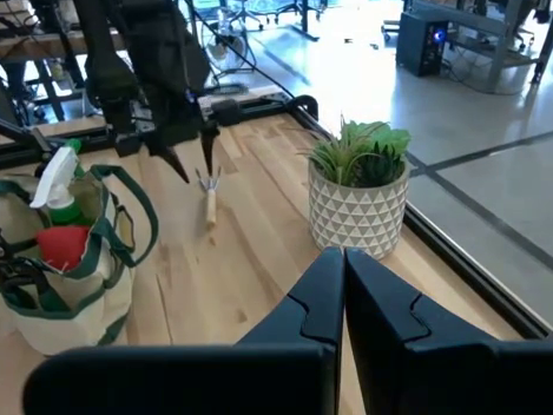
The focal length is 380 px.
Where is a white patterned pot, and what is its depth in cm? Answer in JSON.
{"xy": [355, 213], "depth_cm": 46.7}
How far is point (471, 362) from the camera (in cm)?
4.1
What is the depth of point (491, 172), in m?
2.274
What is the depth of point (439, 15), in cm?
329.5
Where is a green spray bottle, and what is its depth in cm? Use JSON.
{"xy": [53, 196], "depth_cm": 41.1}
